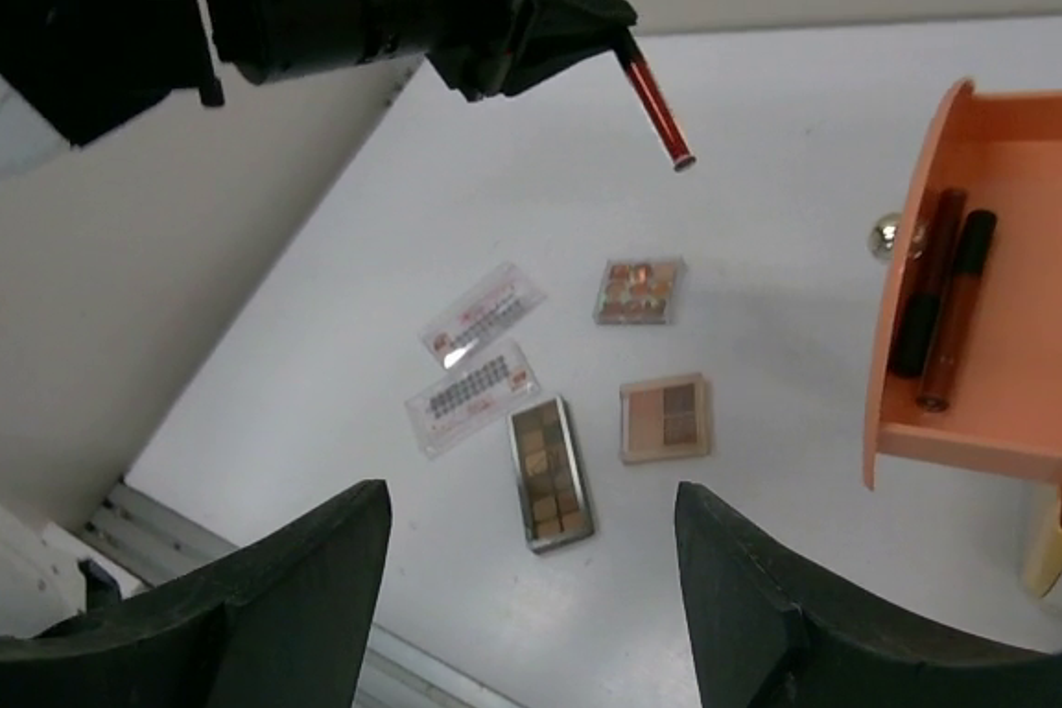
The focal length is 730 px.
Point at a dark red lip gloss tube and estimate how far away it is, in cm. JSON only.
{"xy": [627, 52], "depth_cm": 39.7}
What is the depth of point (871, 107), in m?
0.651
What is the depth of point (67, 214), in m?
0.741
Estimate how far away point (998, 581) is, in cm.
42.5
